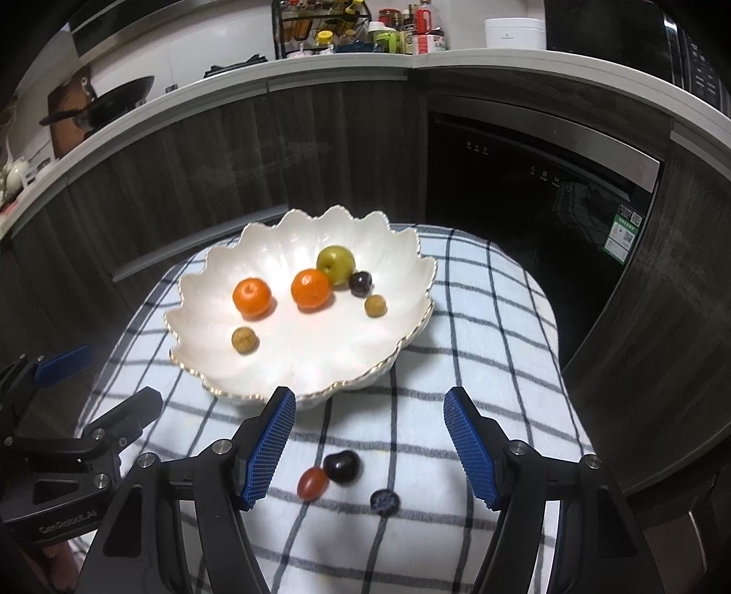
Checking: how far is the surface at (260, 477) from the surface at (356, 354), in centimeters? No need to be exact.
20 cm.
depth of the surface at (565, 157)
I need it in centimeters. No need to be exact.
32 cm.
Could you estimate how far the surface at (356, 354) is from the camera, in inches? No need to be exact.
10 in.
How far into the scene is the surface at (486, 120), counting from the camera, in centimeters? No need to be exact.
44 cm.
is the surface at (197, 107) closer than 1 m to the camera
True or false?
True.
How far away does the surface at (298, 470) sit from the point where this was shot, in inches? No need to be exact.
8 in.
